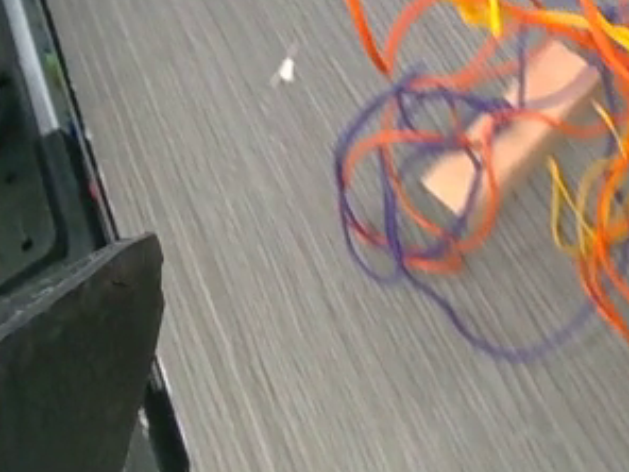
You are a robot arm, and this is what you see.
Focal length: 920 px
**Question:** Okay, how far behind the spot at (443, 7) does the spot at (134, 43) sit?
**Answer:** approx. 77 mm

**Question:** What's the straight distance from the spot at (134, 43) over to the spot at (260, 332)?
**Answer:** approx. 175 mm

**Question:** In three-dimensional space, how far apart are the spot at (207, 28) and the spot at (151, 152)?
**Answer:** approx. 66 mm

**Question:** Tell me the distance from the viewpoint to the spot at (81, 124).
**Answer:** approx. 462 mm

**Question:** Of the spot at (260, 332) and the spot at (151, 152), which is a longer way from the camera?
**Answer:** the spot at (151, 152)

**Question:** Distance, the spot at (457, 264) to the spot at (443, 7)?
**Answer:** approx. 117 mm

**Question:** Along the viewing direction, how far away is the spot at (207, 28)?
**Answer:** approx. 443 mm

